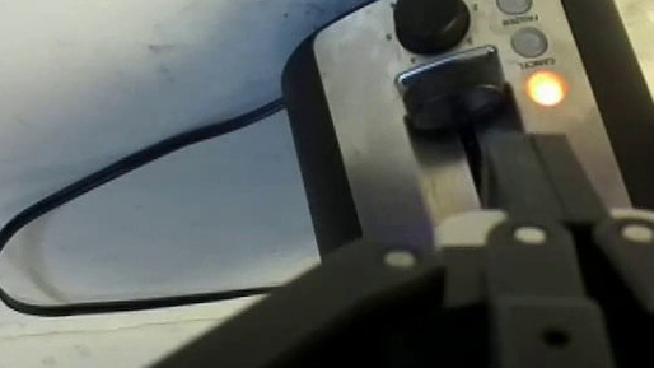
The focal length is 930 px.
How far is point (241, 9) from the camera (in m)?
0.389
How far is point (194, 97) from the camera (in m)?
0.436
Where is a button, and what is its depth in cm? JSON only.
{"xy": [529, 41], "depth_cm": 33.3}
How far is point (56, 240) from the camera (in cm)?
52.8
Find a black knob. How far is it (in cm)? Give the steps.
Location: (433, 15)
Endpoints: (393, 16), (468, 16)
Size in the image = 468 - 393 = 75 px
Physical size ≈ 2.7 cm
Distance from the camera = focal length × physical size / size in the image = 930 × 2.7 / 75 = 33.5 cm
